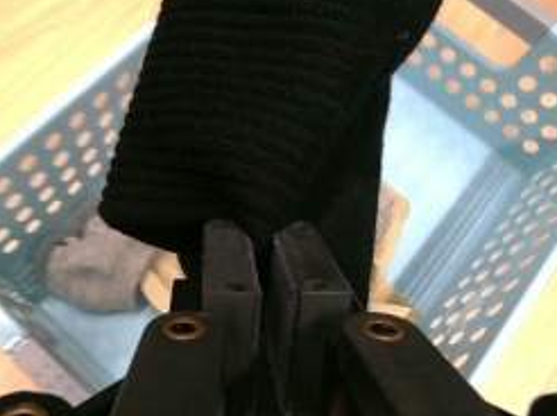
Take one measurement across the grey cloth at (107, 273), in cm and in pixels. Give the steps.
True size ≈ 4.8 cm
Opposite edges: (57, 244), (137, 291)
Size in pixels = √((137 - 57)² + (291 - 244)²) = 93 px
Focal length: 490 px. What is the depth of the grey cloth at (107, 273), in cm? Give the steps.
Depth = focal length · true size / size in pixels = 490 · 4.8 / 93 = 25.3 cm
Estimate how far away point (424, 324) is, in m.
0.277
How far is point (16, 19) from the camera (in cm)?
32.0
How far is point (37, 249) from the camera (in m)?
0.266
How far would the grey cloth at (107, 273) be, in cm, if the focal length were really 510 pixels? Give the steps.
Depth = focal length · true size / size in pixels = 510 · 4.8 / 93 = 26.3 cm
